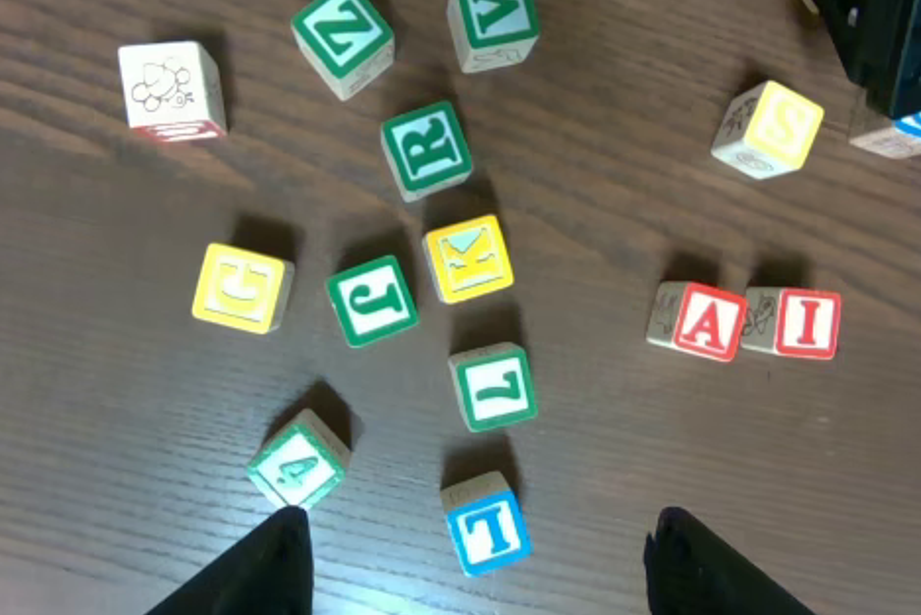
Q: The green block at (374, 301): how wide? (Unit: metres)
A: 0.030 m.
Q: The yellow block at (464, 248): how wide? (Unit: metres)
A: 0.031 m.
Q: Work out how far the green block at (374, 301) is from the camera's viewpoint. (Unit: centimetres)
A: 25.5 cm.
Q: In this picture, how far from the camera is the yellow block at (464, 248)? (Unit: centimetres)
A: 25.8 cm.
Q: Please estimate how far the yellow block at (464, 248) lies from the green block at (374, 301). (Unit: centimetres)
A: 4.2 cm.
